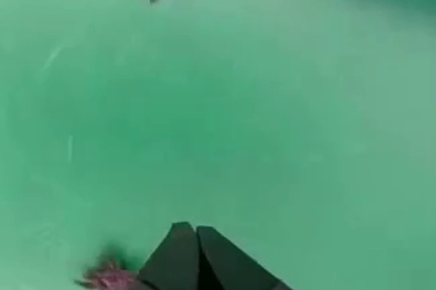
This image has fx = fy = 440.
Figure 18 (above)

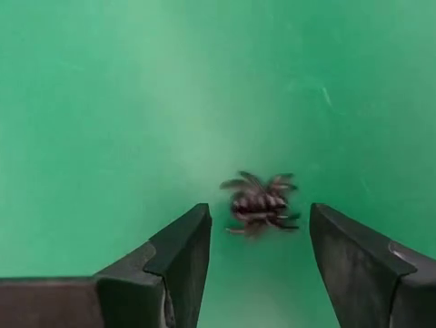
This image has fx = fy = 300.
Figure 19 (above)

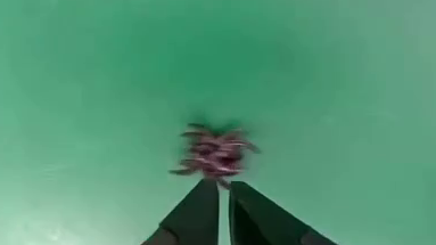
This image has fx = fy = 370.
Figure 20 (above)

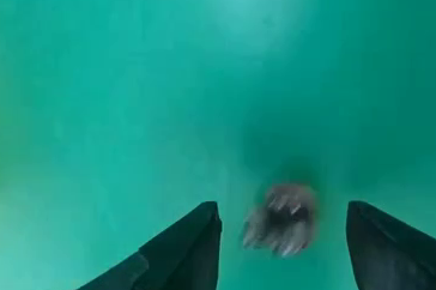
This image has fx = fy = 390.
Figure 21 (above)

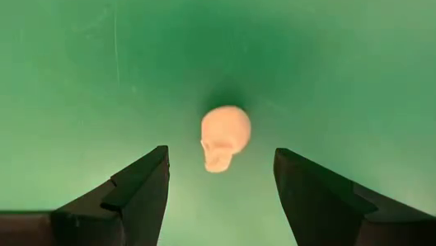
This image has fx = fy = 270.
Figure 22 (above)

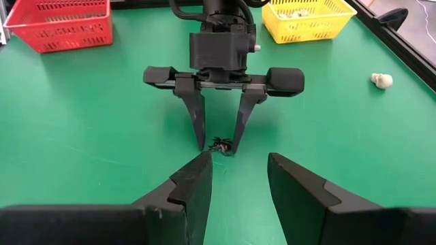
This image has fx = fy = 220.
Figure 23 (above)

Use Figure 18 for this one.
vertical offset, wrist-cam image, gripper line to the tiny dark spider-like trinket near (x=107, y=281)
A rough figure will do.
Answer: 57 mm down
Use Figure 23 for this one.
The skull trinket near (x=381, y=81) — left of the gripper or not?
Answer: No
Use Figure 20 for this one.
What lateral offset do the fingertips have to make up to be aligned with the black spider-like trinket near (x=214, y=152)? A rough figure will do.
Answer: 1 mm to the left
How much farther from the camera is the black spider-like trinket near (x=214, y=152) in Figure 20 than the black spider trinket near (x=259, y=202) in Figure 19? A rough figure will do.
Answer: 32 mm
